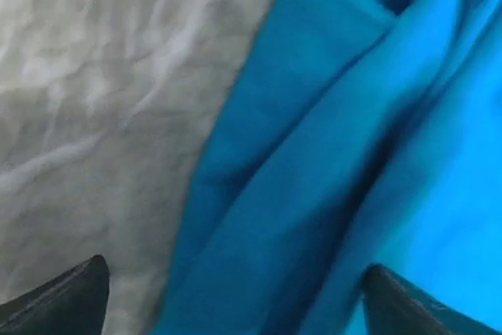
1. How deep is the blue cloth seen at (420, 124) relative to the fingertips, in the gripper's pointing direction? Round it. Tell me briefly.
Approximately 1 inch.
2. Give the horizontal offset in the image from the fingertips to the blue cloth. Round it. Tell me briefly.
It comes to 2 inches right.
